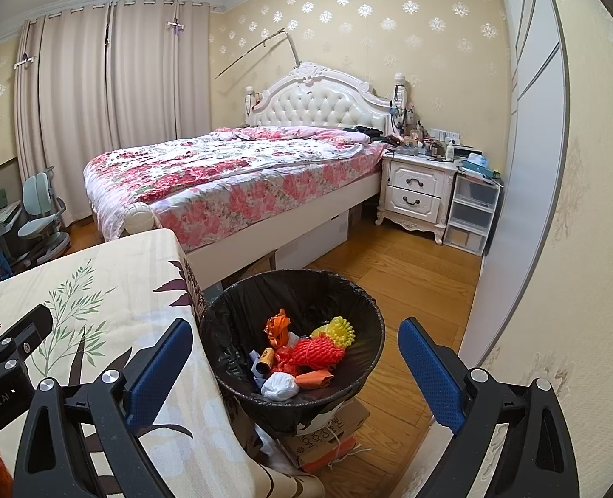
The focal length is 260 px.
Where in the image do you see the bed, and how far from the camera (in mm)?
(227, 175), 913 mm

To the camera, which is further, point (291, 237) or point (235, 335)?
point (291, 237)

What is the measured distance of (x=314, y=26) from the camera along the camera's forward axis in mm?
1929

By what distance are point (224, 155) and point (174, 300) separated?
101.9 cm

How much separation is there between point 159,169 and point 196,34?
110.59 inches

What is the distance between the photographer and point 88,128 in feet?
5.936

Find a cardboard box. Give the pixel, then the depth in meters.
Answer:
(329, 435), 0.435 meters

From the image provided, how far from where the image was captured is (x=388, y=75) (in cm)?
179.6

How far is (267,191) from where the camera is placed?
102.1cm

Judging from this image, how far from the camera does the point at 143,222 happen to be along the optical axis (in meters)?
0.624

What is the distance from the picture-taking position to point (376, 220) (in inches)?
79.81

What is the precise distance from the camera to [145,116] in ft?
7.566

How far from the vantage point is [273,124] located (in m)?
2.628

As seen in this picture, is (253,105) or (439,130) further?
(253,105)

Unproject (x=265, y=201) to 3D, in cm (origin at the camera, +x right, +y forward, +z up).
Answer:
(-16.3, 102.8, 19.2)

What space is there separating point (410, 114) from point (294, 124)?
118.5 cm

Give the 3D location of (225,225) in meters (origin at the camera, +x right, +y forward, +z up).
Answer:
(-0.291, 0.911, 0.086)

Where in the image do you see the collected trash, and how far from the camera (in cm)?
(308, 358), 37.0 cm

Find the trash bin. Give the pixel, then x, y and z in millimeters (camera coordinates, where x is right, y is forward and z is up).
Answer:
(362, 298), at (92, 415, -80)

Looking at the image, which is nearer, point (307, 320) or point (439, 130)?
point (307, 320)

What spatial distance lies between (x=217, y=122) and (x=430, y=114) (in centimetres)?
266.5
